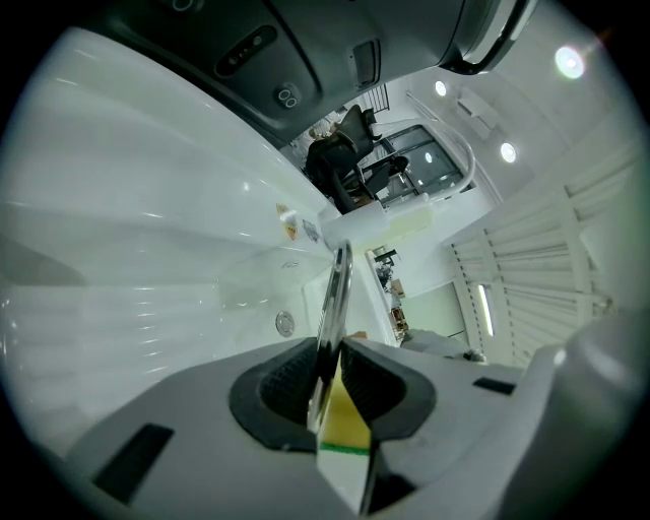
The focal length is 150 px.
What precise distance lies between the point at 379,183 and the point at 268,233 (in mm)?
1694

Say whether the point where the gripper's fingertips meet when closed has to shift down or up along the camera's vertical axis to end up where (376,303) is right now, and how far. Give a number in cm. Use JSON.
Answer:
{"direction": "down", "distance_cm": 7.9}

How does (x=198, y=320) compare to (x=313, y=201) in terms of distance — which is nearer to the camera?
(x=198, y=320)

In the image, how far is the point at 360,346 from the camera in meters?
0.091

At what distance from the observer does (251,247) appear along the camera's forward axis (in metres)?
0.125

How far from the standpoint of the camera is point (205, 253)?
0.313 feet

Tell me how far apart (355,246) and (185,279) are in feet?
0.877

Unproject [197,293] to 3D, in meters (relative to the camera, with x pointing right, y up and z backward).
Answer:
(-0.115, -0.028, -0.110)

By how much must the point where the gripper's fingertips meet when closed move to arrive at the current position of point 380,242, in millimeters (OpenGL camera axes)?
(109, 95, -218)

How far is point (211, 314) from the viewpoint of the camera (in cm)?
11.9

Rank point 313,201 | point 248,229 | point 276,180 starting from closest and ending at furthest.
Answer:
point 248,229
point 276,180
point 313,201

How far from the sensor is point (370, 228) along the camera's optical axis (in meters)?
0.250

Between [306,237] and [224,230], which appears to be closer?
[224,230]

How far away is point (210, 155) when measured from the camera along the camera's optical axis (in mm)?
90

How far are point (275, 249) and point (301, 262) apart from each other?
0.243ft

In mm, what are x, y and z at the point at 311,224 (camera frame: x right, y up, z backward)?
(-26, 57, -238)

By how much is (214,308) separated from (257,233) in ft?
0.274

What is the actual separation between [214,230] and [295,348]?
3.69 inches

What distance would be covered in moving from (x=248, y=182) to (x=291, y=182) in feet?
0.230

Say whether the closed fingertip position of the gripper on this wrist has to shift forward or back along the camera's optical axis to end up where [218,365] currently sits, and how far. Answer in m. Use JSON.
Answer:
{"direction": "back", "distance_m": 0.056}

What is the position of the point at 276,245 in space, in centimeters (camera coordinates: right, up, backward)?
(-5.1, 1.6, -14.9)

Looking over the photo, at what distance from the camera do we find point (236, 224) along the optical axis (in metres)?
0.108

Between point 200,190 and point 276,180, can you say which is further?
point 276,180

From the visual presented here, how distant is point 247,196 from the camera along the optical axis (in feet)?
0.408

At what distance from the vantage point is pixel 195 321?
3.97 inches

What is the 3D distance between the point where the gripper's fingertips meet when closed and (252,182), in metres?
0.157

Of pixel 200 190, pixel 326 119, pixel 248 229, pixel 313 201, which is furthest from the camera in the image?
pixel 326 119
